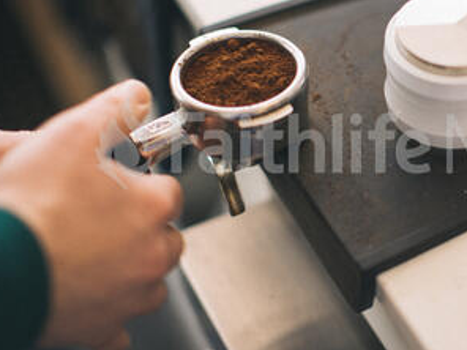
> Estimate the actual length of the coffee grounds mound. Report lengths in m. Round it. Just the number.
0.06
